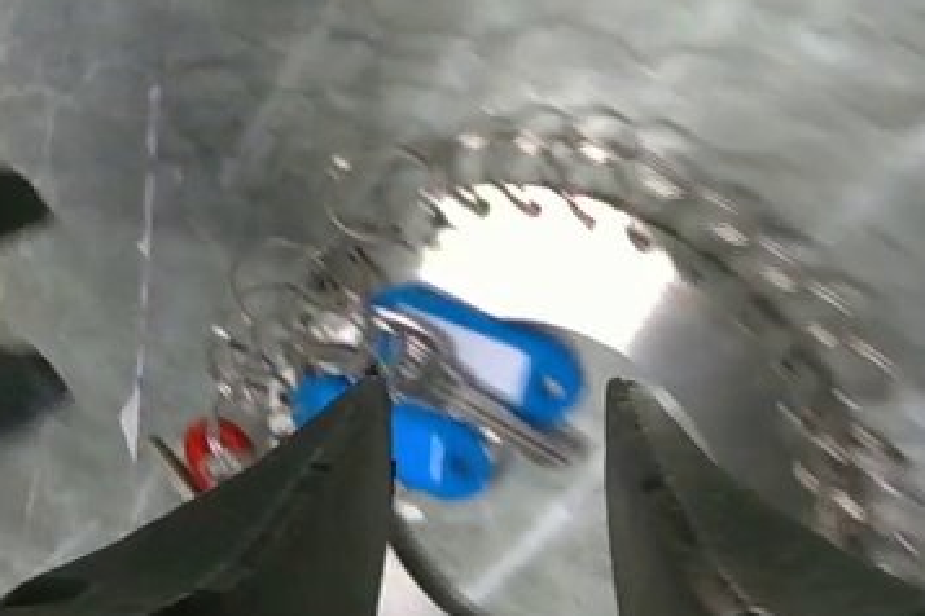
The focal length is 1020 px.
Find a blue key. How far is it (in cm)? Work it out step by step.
Location: (519, 361)
Edges: (410, 285), (577, 403)
Size in pixels = sqrt((577 - 410)^2 + (403 - 285)^2) = 204 px
Real size: about 4.4 cm
Depth = focal length * real size / size in pixels = 1020 * 4.4 / 204 = 22.0 cm
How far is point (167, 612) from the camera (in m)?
0.068
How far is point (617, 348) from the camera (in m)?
0.205
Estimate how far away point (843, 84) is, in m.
0.170
